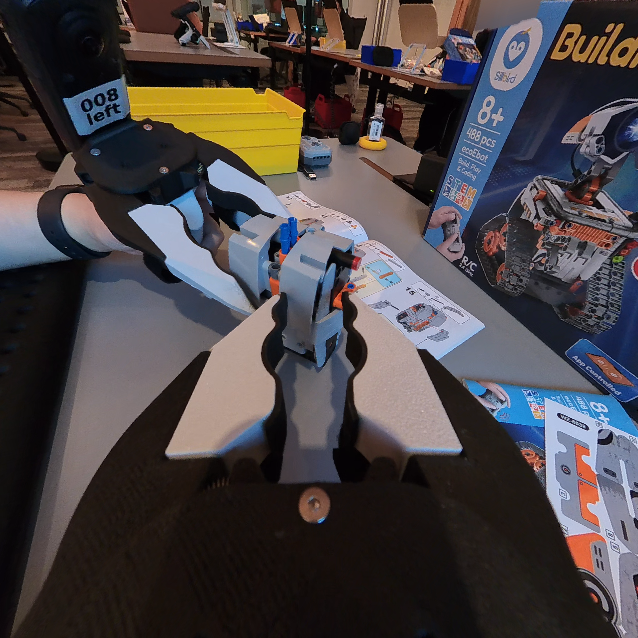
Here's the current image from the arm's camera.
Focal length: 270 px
**By how much does the camera's distance to pixel 294,115 exceed its distance to pixel 287,441?**
300 mm

**By how much does the camera's distance to pixel 288,45 exceed its distance to pixel 35,425?**
3211 mm

**By how much does the camera's distance to pixel 130,169 exceed its distance to pixel 529,548?**
127 mm

**what depth is pixel 438,53 at**
2139 mm

**Based on this photo, what's the distance between pixel 294,115 and pixel 35,425?**
560 mm

**How far apart, point to point, are pixel 287,441 and pixel 438,53?**
3101 mm

